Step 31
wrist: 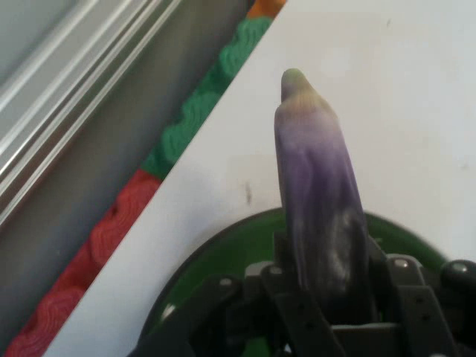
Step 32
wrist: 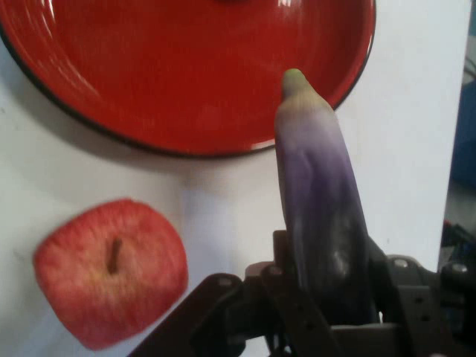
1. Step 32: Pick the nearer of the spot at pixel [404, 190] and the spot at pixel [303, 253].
The spot at pixel [303, 253].
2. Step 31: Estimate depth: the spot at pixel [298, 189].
That's 150 millimeters.
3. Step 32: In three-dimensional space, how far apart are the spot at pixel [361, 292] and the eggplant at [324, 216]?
Straight line: 26 millimeters.
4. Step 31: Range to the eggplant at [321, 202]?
Close to 147 millimeters.
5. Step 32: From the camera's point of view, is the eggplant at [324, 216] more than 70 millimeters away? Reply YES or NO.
YES
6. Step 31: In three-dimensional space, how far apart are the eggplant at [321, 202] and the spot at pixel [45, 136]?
352 millimeters
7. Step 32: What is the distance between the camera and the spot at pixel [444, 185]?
Around 336 millimeters.
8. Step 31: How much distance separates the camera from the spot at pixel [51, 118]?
The camera is 423 millimeters from the spot at pixel [51, 118].
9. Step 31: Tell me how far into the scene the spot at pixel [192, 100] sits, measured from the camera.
616 millimeters, roughly.
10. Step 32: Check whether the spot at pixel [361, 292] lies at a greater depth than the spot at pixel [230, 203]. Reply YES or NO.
NO
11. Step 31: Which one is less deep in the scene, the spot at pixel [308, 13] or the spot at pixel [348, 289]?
The spot at pixel [348, 289] is in front.
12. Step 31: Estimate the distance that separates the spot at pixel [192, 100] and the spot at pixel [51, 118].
Close to 229 millimeters.
